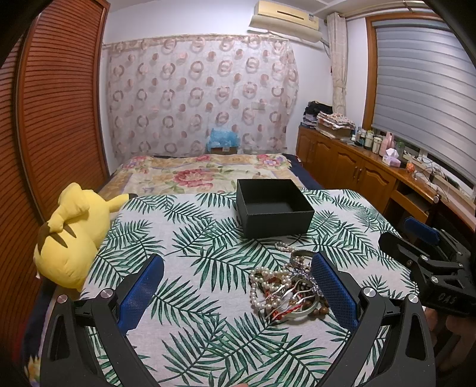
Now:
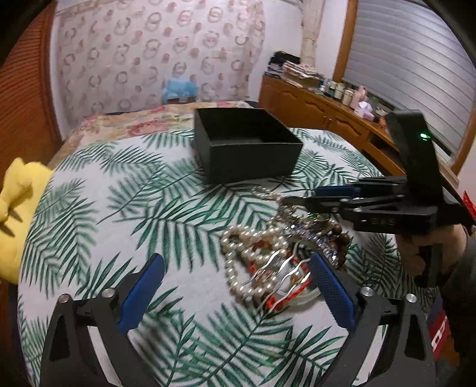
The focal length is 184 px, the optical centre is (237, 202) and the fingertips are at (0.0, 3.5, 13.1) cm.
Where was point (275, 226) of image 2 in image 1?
[286, 269]
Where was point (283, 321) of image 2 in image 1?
[282, 329]
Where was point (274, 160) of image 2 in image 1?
[292, 223]
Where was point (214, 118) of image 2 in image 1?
[250, 186]
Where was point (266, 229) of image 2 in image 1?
[279, 270]
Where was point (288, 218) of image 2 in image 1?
[295, 265]
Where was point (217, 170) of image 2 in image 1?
[252, 229]
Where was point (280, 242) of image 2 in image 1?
[286, 279]
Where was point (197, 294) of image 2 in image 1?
[230, 305]
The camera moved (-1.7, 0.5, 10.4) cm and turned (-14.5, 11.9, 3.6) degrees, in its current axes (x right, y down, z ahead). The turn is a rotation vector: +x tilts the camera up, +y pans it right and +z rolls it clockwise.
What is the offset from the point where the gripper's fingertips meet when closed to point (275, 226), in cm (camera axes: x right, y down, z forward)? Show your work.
Match in image 1: (286, 269)
Lens distortion: too large to triangulate
Depth by eye ≈ 18.6 cm
Right of the camera = (x − centre x) × depth ÷ focal length = (275 − 237) × 18.6 ÷ 184 = 3.8 cm
Down from the camera = (y − centre y) × depth ÷ focal length = (226 − 202) × 18.6 ÷ 184 = 2.4 cm
From the fingertips = (right, down, depth) − fingertips = (3.8, 2.4, 18.6) − (0.0, 3.5, 13.1) = (3.8, -1.1, 5.5) cm
Would the fingertips close on that exact spot? no
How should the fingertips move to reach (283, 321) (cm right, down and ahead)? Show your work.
Match in image 1: (282, 329)
Lens distortion: too large to triangulate
Depth by eye ≈ 12.9 cm
Right of the camera ≈ 3.9 cm
Down from the camera ≈ 10.1 cm
From the fingertips = (right, down, depth) − fingertips = (3.9, 10.1, 12.9) − (0.0, 3.5, 13.1) = (3.9, 6.6, -0.2) cm
Would the fingertips close on that exact spot? no
